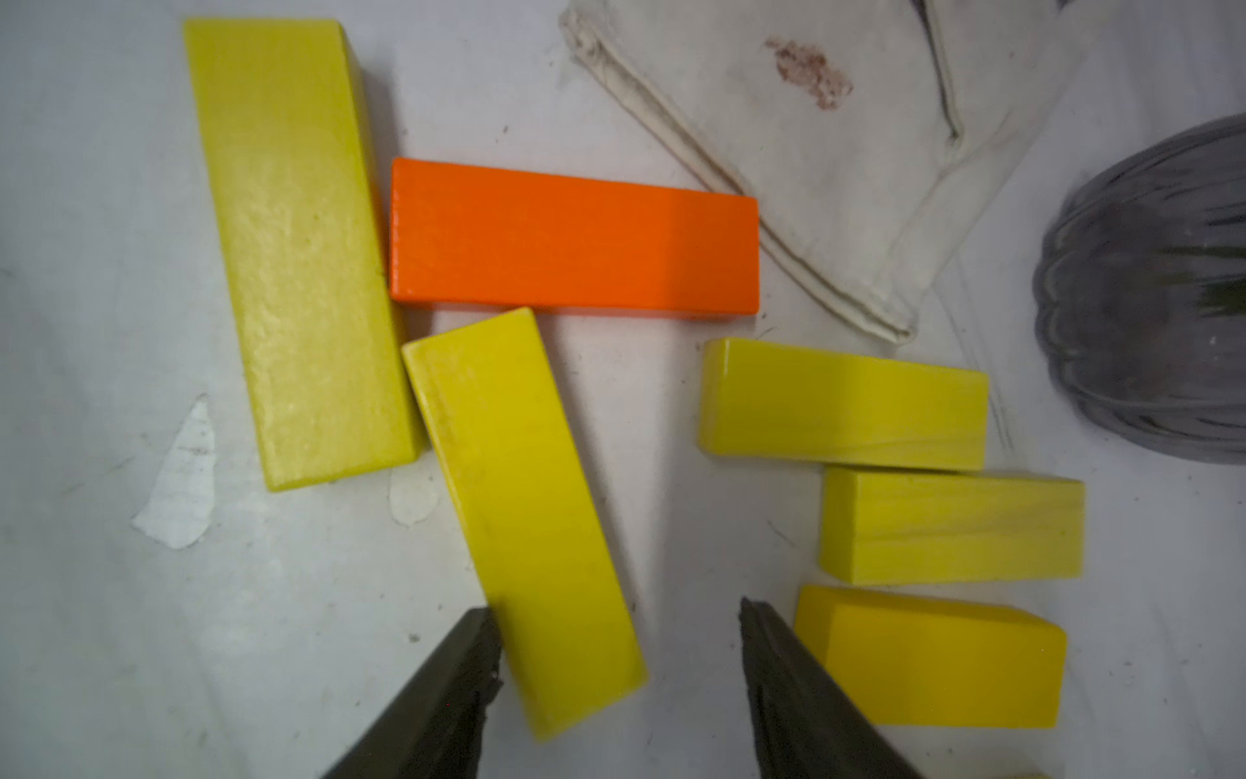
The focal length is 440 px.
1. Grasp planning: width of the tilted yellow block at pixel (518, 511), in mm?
29 mm
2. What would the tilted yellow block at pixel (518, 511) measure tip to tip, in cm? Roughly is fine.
9 cm
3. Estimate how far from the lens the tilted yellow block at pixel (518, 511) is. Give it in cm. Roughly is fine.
10 cm
